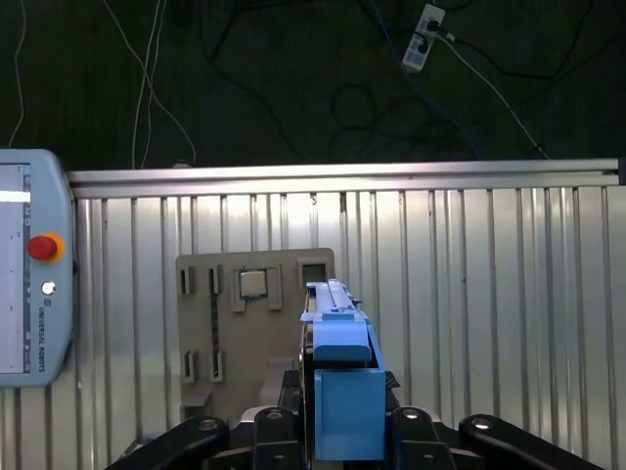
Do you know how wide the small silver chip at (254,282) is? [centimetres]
3.4cm.
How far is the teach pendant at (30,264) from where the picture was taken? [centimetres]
47.9cm.
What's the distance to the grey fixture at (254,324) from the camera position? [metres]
0.507m.
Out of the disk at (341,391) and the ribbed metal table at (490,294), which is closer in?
The disk.
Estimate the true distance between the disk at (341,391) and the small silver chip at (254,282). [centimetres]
39.5cm.
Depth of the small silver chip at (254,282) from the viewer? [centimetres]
50.0cm.
